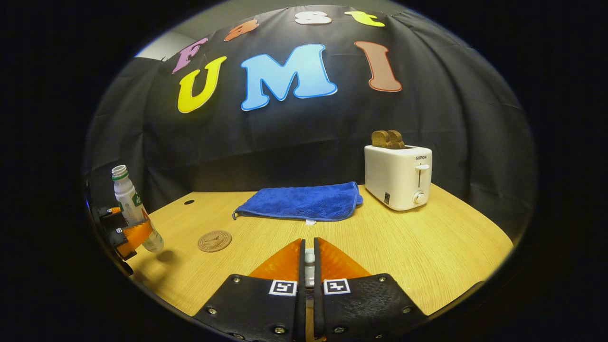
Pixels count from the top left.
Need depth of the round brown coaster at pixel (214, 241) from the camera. Close to 271 millimetres.
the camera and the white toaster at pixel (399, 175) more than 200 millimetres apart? yes
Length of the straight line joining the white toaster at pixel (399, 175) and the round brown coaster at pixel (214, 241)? Straight line: 452 millimetres.
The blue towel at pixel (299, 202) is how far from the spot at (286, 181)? Estimated: 210 millimetres.
